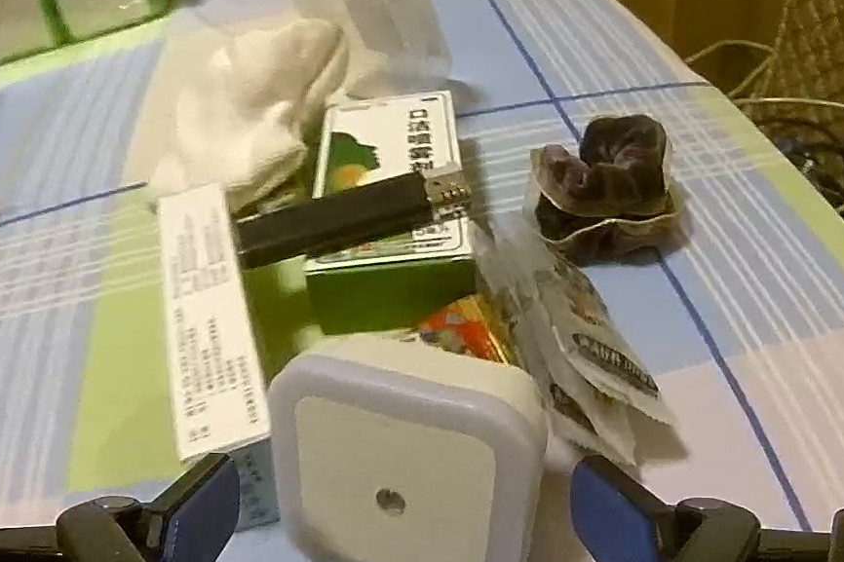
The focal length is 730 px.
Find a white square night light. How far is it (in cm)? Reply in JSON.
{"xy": [405, 477], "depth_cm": 16.5}
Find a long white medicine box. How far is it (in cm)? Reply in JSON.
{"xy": [210, 321], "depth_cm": 21.6}
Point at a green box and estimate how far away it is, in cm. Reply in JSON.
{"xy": [393, 290], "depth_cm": 24.9}
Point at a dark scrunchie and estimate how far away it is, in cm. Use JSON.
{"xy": [611, 190], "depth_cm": 25.1}
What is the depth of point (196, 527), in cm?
11.1
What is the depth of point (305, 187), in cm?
30.4
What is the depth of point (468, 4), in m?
0.452
